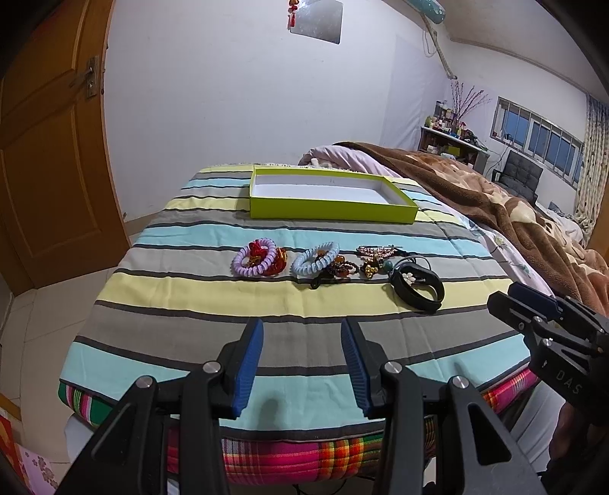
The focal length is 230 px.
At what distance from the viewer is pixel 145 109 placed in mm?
832

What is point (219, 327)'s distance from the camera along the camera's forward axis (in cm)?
18.8

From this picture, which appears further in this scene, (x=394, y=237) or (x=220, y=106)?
(x=220, y=106)

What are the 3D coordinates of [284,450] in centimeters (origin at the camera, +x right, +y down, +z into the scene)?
(-1.0, 12.0, 11.4)

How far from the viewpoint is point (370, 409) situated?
64 millimetres

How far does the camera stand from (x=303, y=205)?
0.33 metres

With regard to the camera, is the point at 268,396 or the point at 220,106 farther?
the point at 220,106

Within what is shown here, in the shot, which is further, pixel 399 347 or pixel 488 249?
pixel 488 249

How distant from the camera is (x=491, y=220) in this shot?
1.756 feet

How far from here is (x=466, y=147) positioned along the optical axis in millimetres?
1819

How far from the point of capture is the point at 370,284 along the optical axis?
0.25 metres

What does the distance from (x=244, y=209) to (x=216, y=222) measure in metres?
0.06

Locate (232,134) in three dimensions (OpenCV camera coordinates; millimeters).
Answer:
(-406, -756, 1201)

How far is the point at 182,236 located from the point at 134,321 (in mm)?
144

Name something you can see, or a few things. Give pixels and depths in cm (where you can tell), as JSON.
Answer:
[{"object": "sparkly clip", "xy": [375, 251], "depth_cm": 29.0}, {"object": "lime green box", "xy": [331, 194], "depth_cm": 43.5}, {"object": "light blue coil band", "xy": [315, 259]}, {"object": "white flower", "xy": [409, 278], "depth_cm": 24.4}, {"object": "striped table", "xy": [190, 297], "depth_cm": 21.0}]

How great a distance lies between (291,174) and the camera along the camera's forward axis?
1.471ft

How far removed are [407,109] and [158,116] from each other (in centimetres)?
211.6

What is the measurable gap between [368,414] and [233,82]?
1467 millimetres
